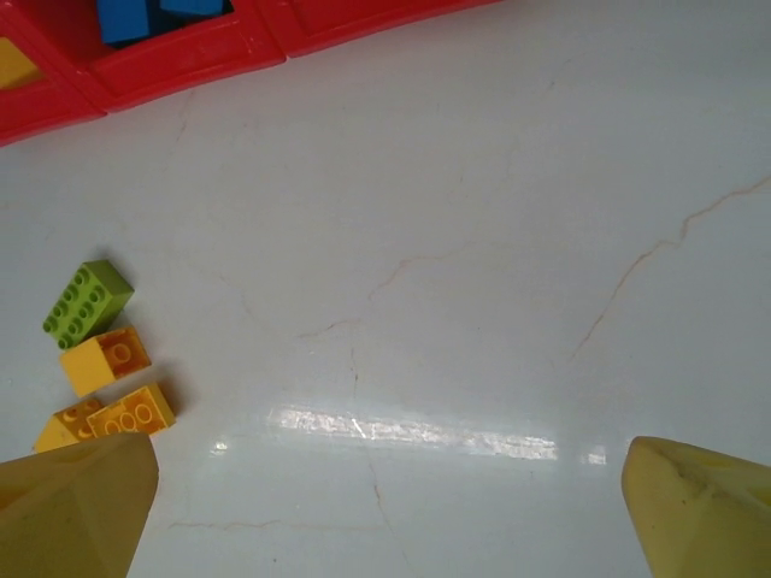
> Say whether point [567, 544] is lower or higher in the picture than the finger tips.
In the picture, point [567, 544] appears lower than the finger tips.
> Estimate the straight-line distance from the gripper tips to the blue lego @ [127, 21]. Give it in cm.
Around 27.5 cm to the blue lego @ [127, 21].
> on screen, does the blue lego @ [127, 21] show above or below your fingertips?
The blue lego @ [127, 21] appears above the fingertips in the photo.
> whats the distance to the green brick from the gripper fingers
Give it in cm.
The fingertips are 29.3 cm from the green brick.
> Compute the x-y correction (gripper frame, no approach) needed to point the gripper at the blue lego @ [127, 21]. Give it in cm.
Move 14.1 cm left and 8.8 cm up.
